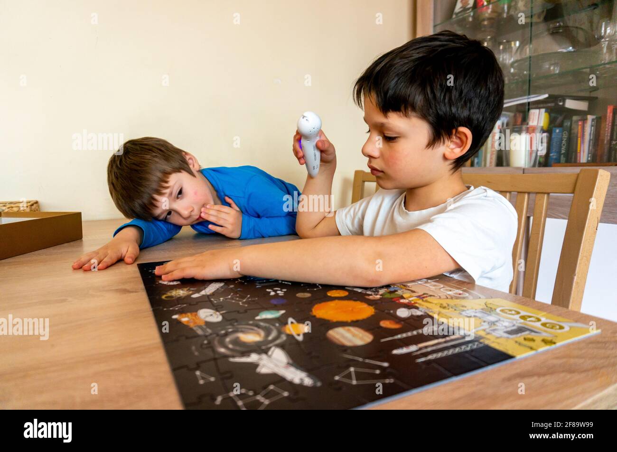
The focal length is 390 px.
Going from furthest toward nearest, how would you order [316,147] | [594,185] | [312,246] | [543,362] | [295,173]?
[295,173] > [316,147] > [594,185] > [312,246] > [543,362]

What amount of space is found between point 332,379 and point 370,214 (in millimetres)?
673

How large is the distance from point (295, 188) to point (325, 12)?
0.80m

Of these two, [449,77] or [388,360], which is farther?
[449,77]

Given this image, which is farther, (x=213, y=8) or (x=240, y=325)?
(x=213, y=8)

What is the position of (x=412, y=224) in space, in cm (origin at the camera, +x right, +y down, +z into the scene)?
(21, 0, 78)

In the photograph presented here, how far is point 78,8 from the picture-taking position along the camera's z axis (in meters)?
1.23

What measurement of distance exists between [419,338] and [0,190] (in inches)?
54.7

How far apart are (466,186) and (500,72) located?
231 millimetres

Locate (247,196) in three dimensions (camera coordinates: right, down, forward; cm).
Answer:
(-18, -9, 115)

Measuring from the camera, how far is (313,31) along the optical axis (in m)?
1.57

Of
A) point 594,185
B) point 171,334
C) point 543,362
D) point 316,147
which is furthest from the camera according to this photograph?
point 316,147

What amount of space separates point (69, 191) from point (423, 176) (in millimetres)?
1160

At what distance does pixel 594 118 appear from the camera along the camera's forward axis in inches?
55.1

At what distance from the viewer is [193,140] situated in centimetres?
141

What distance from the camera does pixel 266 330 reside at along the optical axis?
37cm

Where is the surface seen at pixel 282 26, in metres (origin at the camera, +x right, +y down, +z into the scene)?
(-0.10, -0.78, 1.51)

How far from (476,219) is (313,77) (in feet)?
3.86

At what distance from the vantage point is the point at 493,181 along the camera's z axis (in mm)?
935

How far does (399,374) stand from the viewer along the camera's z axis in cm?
29

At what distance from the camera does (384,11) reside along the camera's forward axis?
1737 millimetres

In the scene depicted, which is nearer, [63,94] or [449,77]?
[449,77]

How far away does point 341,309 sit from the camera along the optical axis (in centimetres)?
43
